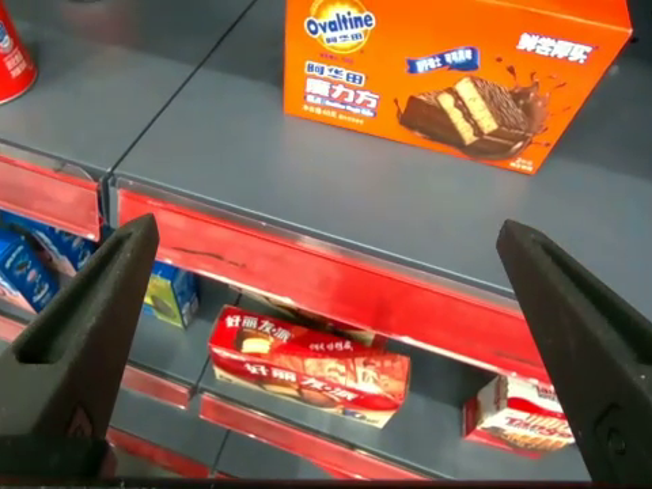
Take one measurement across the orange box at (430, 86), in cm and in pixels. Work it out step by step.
Real span ≈ 18.1 cm
Edges: (285, 86), (592, 86)
Apparent span = 592 - 285 = 307 px
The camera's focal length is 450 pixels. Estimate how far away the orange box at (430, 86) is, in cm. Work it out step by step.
Depth = focal length × real span / apparent span = 450 × 18.1 / 307 = 26.5 cm
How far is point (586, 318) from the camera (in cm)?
8.6
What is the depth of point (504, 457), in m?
0.579
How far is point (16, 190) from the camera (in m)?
0.298
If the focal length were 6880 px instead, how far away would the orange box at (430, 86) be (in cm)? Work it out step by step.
Depth = focal length × real span / apparent span = 6880 × 18.1 / 307 = 405.6 cm
